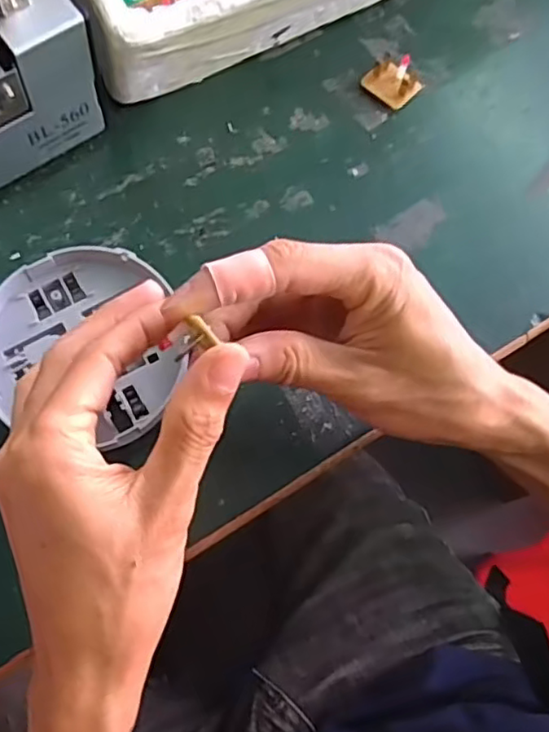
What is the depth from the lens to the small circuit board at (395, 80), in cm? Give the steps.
Edge pixels: (368, 95), (410, 56)
Real size parallel to the image plane ≈ 3.5 cm
Size in pixels = √((410 − 368)² + (95 − 56)²) = 57 px
Focal length ≈ 630 px
Depth = focal length × real size / size in pixels = 630 × 3.5 / 57 = 38.7 cm
